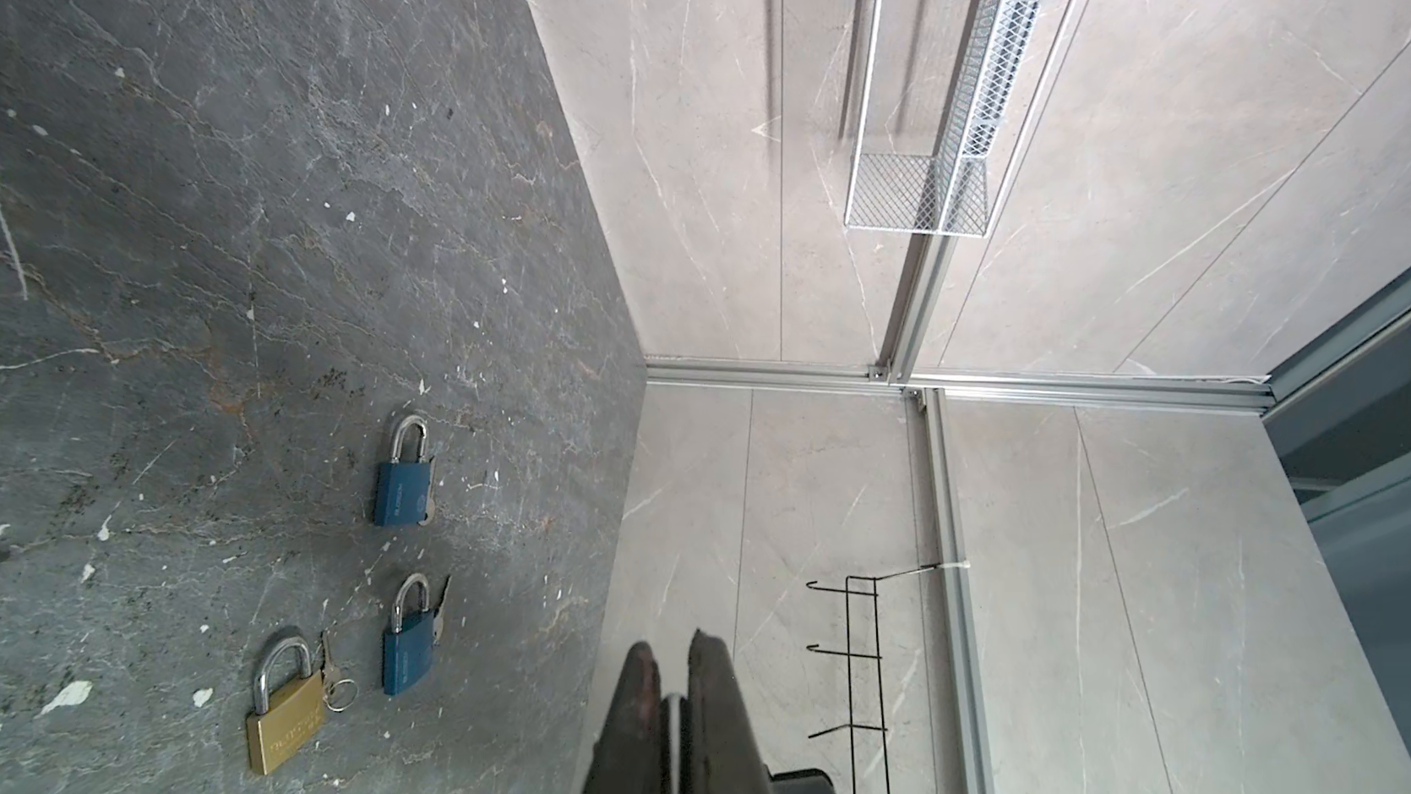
If the arm adds an item to the left end of the row formed by the silver strip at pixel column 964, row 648 and the brass padlock, which one does it go next to, the silver strip or the brass padlock?
the brass padlock
If the silver strip and the lock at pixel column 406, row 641 swapped places, which one would move rightward in the picture, the silver strip or the lock?
the lock
If this picture were projected onto a translucent screen, which side would the brass padlock be on for someone watching from behind it: right or left?
right
To get the lock more centred, should the arm rotate the camera a bit left?
yes
A shout from the camera bounces off each object. Which of the silver strip or the lock sends its echo back quicker?
the lock
With +z pointing forward from the camera, does the silver strip have the greater z coordinate compared with the lock?
yes
